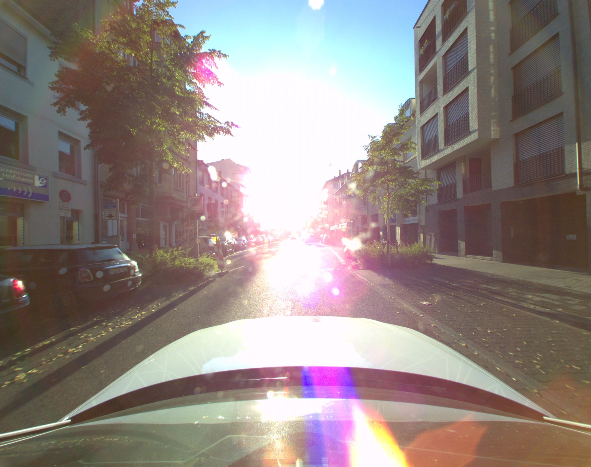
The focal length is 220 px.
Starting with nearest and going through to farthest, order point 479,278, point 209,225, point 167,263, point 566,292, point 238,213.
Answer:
point 566,292, point 479,278, point 167,263, point 209,225, point 238,213

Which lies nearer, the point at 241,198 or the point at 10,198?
the point at 10,198

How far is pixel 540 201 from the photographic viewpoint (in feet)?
32.1

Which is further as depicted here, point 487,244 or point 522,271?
point 487,244

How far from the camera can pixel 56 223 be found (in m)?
9.74

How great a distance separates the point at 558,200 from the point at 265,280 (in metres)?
14.0

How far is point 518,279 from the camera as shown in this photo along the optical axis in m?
6.85

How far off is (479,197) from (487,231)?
1.90 m

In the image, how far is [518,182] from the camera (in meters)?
9.52

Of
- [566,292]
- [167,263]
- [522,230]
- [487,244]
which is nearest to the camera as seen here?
[566,292]

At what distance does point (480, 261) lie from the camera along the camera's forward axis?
10.8 m

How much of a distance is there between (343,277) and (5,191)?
40.8 ft

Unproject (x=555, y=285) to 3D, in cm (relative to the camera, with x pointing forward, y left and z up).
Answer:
(599, -692, -142)

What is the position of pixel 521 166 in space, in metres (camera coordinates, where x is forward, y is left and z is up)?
(9.41, -9.44, 2.75)

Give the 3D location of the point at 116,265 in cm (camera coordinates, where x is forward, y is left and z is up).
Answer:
(512, 424, -76)

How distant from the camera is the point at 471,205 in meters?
12.5

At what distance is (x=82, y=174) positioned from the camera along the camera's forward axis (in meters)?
11.1

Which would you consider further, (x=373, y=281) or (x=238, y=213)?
(x=238, y=213)

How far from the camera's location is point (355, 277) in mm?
7747

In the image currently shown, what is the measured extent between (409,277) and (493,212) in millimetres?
6928

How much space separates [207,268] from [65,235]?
853cm

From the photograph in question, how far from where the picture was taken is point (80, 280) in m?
4.42

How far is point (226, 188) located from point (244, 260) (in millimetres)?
24015
